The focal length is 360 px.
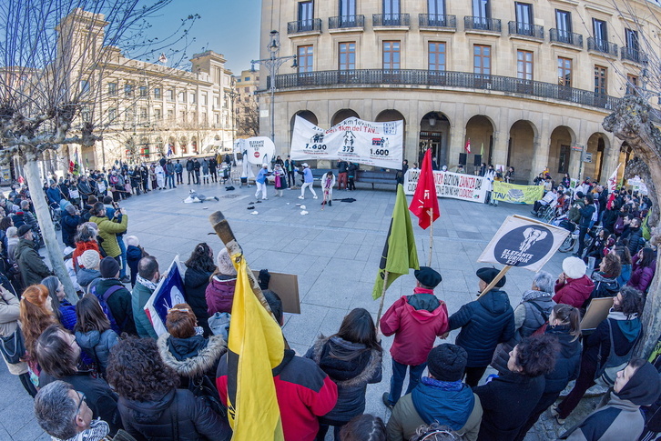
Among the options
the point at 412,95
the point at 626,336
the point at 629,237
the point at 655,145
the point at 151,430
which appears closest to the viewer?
the point at 151,430

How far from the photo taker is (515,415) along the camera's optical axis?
107 inches

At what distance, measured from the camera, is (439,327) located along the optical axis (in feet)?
11.7

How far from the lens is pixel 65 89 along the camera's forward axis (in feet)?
16.9

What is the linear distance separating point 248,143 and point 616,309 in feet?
59.1

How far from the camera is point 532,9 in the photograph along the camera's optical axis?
24906 mm

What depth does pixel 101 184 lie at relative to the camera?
16156 millimetres

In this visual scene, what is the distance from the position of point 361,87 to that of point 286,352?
23.5m

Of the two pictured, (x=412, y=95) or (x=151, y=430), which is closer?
(x=151, y=430)

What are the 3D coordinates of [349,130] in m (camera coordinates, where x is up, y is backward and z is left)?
(4.58, -18.17, -0.95)

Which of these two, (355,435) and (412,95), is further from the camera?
(412,95)

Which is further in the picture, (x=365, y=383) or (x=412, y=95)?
(x=412, y=95)

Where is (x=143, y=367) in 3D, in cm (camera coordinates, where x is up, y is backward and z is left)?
(-91, -220, 115)

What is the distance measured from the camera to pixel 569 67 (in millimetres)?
25812

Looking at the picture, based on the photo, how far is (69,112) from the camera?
5.23 metres

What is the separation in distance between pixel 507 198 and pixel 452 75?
1080cm

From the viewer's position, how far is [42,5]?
14.8 ft

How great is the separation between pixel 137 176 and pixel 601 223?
21.0 m

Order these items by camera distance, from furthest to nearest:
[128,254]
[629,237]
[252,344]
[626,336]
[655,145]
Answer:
[629,237] → [128,254] → [655,145] → [626,336] → [252,344]

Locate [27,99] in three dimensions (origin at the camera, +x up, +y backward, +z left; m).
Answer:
(1.67, -4.93, 4.17)

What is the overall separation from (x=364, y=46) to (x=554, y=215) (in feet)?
54.1

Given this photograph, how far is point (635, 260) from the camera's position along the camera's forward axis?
20.2ft

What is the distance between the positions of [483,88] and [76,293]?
24790 millimetres
